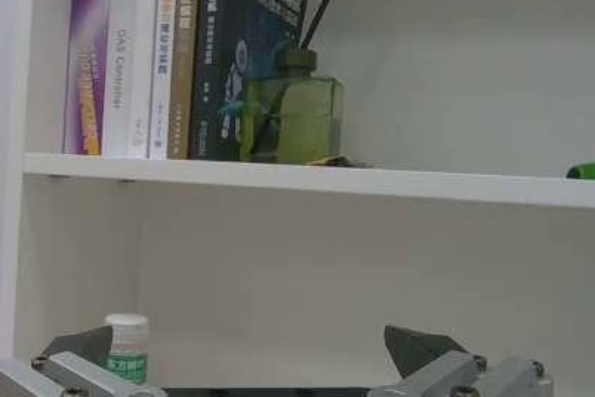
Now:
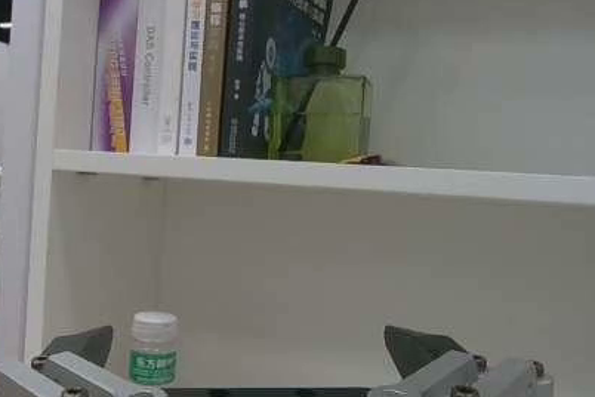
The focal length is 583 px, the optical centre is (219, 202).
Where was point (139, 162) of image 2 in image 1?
[111, 165]
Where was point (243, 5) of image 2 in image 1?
[212, 8]
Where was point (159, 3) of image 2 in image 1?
[129, 7]
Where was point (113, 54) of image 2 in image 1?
[85, 57]
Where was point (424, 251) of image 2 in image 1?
[397, 251]
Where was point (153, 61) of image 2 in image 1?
[124, 64]
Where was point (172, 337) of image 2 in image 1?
[144, 338]
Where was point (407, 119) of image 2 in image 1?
[381, 120]
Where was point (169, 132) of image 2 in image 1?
[140, 135]
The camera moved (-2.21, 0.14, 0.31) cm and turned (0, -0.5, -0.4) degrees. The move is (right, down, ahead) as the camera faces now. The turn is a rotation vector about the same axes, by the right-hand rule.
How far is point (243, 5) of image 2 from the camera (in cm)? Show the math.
In image 1: (212, 8)
Lens distortion: small
With the camera's turn undone = (212, 8) rotated by (0, 0.5, 0.4) degrees = (218, 8)
Shift in x = 218 - 243 = -25 px
Pixels from centre = 218 - 219 = -1 px
Depth = (focal length × move right - pixels from centre × move ahead) / shift = (583 × (-2.21) - (-1) × 0.31) / (-25) = (-1288.43 - (-0.31)) / (-25) = -1288.12 / (-25) = 51.5 cm
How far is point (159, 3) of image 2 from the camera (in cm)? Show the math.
In image 1: (129, 7)
Lens distortion: small
With the camera's turn undone = (129, 7) rotated by (0, 0.5, 0.4) degrees = (136, 7)
Shift in x = 136 - 159 = -23 px
Pixels from centre = 136 - 219 = -83 px
Depth = (focal length × move right - pixels from centre × move ahead) / shift = (583 × (-2.21) - (-83) × 0.31) / (-23) = (-1288.43 - (-25.73)) / (-23) = -1262.7 / (-23) = 54.9 cm
